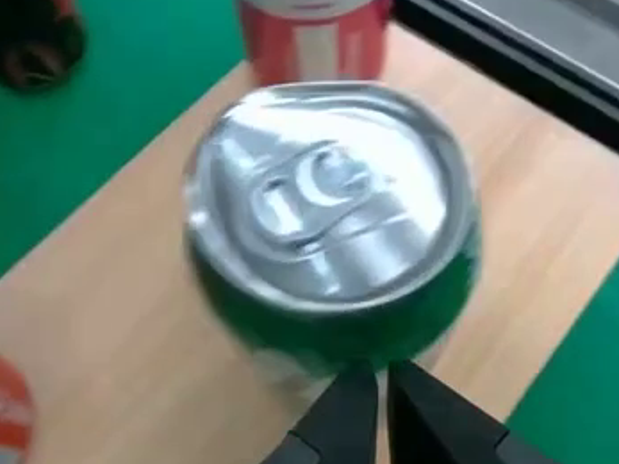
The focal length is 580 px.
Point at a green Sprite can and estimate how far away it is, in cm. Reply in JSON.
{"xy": [332, 222], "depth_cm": 11.9}
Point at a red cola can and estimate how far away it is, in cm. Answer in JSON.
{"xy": [313, 15], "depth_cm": 21.5}
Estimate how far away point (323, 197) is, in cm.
12.1
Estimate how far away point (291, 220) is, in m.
0.120
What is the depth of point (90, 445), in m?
0.215
